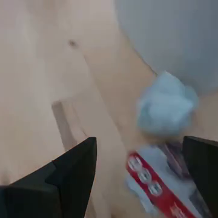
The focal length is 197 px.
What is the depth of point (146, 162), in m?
0.131
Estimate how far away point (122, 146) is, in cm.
14.9
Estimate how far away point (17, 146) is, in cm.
16.0
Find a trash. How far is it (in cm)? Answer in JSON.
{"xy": [167, 108], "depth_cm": 11.8}
